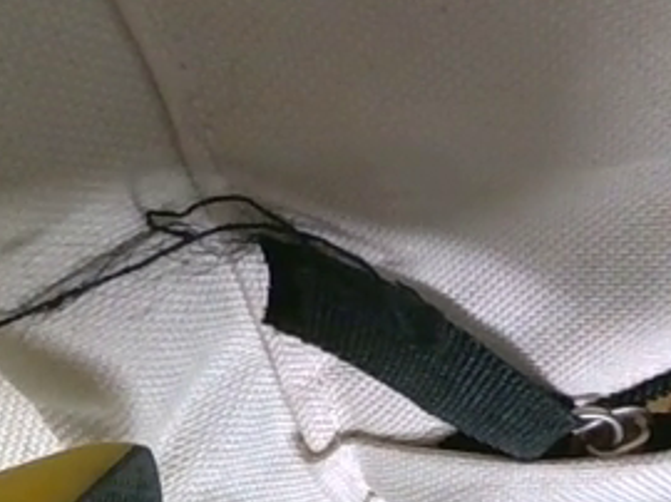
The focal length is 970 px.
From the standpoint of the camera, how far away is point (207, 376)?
0.355ft

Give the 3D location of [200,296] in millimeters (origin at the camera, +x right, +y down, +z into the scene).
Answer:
(-14, 4, 102)

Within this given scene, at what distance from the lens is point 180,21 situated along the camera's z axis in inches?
3.40

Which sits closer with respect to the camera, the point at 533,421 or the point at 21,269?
the point at 21,269

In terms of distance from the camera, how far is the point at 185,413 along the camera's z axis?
0.360ft

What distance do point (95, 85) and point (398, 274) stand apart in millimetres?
39

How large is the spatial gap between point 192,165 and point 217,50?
12 mm

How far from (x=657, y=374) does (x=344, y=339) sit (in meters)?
0.043

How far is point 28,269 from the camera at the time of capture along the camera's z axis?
92mm

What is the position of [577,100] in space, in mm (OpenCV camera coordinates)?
(25, -16, 98)

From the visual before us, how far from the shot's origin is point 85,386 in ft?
0.336

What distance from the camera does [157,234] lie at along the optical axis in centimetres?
9.5

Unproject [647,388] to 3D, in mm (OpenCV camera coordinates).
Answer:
(39, 17, 121)

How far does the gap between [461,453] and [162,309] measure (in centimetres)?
4.4

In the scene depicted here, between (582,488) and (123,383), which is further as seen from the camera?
(582,488)

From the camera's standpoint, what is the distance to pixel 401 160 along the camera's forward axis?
0.098m

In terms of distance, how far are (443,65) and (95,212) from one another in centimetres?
3.5

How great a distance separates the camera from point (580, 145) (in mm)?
101

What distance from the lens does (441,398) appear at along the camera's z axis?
111 millimetres

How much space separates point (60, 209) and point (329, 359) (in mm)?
37
